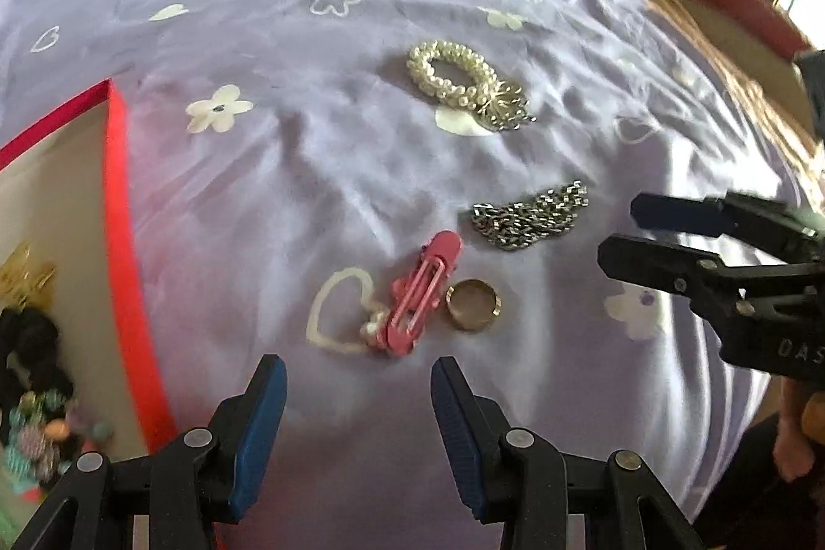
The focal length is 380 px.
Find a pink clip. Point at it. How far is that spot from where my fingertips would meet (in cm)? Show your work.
Where the fingertips would meet: at (357, 368), depth ~ 13.1 cm
Pink clip: at (419, 293), depth ~ 15.3 cm
Ahead = object depth - fingertip depth = 15.3 - 13.1 = 2.2 cm
Right of the fingertips ~ 2.5 cm
Down from the fingertips ~ -2.5 cm
Straight-line distance = sqrt(ahead**2 + right**2 + down**2) = sqrt(2.2**2 + 2.5**2 + (-2.5)**2) = 4.2 cm
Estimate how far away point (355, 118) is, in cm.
20.6
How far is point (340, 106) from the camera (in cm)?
21.0
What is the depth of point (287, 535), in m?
0.111
